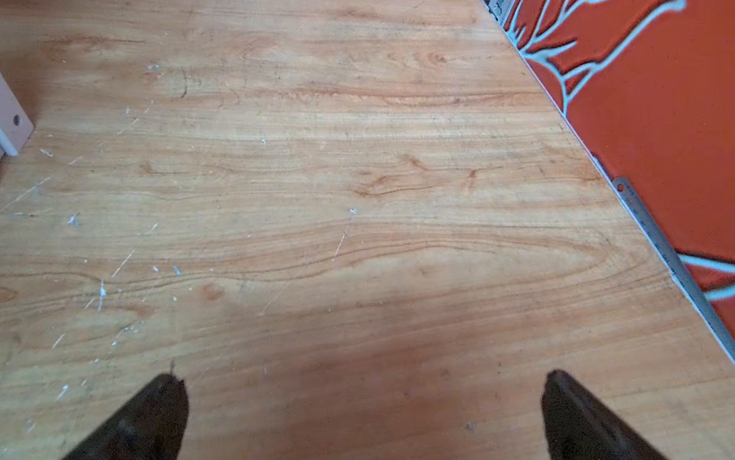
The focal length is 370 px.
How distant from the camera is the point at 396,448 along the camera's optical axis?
160 mm

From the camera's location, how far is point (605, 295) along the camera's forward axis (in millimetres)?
219

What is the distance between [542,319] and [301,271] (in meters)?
0.128

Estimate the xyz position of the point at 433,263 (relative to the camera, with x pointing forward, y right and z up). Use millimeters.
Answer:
(208, 36, -16)

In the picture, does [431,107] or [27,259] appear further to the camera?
[431,107]

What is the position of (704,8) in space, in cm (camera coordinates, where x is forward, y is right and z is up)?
(25.6, 24.5, 15.0)

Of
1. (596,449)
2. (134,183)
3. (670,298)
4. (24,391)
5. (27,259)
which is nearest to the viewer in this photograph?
(596,449)

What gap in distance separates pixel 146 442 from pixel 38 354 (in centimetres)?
10.7

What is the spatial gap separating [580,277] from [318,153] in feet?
0.563

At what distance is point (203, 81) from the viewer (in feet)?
0.822

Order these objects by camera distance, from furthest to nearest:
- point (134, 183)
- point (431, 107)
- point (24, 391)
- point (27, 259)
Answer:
point (431, 107) → point (134, 183) → point (27, 259) → point (24, 391)

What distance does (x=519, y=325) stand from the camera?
199 mm

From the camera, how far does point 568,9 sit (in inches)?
14.44

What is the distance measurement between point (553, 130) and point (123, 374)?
310mm

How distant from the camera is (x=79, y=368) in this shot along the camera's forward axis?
0.152 metres

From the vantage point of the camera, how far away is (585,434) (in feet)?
0.275

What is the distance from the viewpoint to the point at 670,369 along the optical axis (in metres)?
0.203

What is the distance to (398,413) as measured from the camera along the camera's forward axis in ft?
0.545

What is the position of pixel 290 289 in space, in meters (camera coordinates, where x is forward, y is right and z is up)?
(0.185, -0.038, -0.026)

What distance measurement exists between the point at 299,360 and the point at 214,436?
0.040 m

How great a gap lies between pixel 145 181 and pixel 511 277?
0.686 ft

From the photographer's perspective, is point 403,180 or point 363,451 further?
point 403,180

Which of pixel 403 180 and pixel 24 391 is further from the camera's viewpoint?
pixel 403 180
